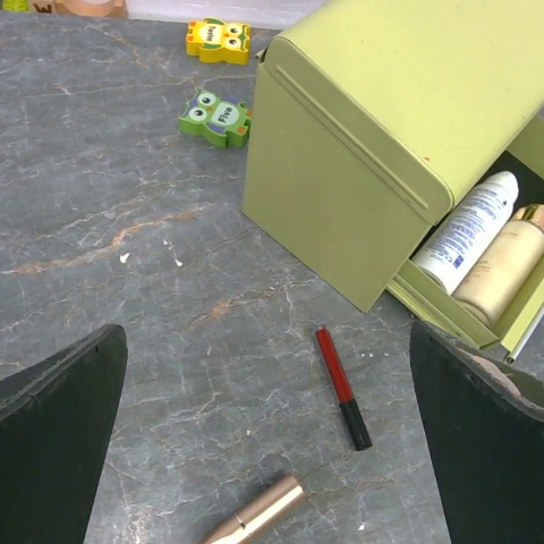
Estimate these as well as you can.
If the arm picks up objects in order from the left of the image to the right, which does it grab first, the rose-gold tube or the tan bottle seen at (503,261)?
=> the rose-gold tube
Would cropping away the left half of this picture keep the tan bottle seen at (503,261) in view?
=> yes
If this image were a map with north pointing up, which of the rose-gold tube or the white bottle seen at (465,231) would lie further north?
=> the white bottle
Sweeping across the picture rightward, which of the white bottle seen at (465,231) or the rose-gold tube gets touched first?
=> the rose-gold tube
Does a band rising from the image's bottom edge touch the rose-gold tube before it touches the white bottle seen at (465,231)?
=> yes
